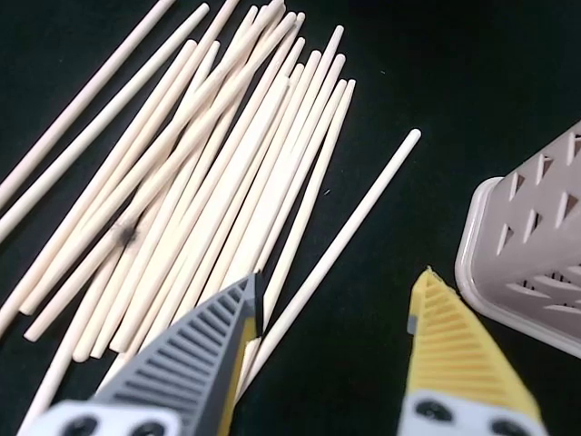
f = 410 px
| the surface at (531, 37) depth from viewpoint (centimetres) | 25 |
| the surface at (232, 80) depth from viewpoint (centimetres) | 21 |
| the lone chopstick at pixel (336, 255) distance from viewpoint (centimetres) | 18 |
